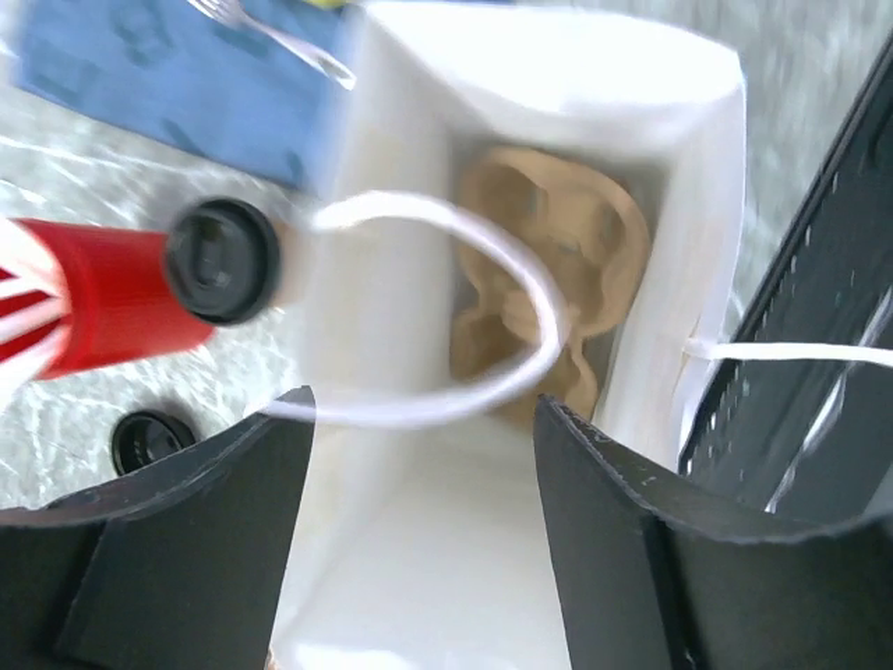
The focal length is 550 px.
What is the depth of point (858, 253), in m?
0.36
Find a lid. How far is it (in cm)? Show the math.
Location: (221, 254)
Edge pixels: (223, 198), (223, 324)
Apparent size = 324 - 198 = 126 px
Real size: about 8.4 cm
Distance = focal length * real size / apparent size = 550 * 8.4 / 126 = 36.7 cm
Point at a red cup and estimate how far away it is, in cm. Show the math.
Location: (126, 314)
Edge pixels: (109, 230), (126, 360)
Apparent size = sqrt((126 - 109)^2 + (360 - 230)^2) = 131 px
Real size: about 9.5 cm
Distance = focal length * real size / apparent size = 550 * 9.5 / 131 = 39.9 cm
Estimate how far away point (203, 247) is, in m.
0.36
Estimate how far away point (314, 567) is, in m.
0.22
